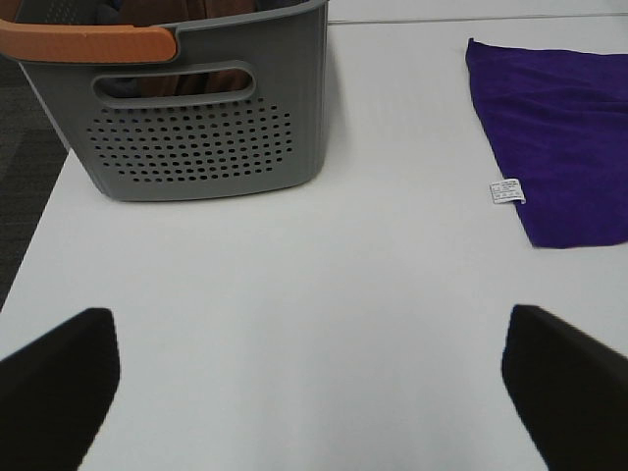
| tool-frame up/down offset to the orange handle at pixel (42, 43) | 0.06 metres up. |
| claw tip to the white care tag at pixel (506, 190) distance | 0.41 metres. |
| the orange handle at pixel (42, 43) horizontal offset from tool tip | 0.18 metres to the left. |
